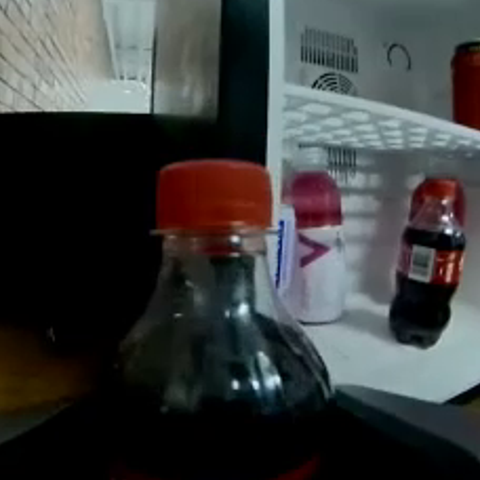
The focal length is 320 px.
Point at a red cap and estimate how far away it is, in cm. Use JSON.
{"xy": [201, 194], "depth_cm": 8.8}
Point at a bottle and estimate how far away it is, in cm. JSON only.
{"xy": [430, 266], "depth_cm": 24.4}
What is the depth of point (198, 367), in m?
0.077
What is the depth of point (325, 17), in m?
0.337
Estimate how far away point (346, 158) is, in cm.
37.5
